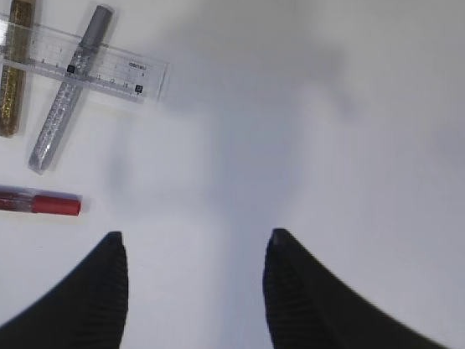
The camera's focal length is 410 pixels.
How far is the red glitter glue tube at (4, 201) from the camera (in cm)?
31.2
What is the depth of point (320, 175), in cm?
32.2
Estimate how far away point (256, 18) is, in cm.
31.3
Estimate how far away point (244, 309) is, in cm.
32.7
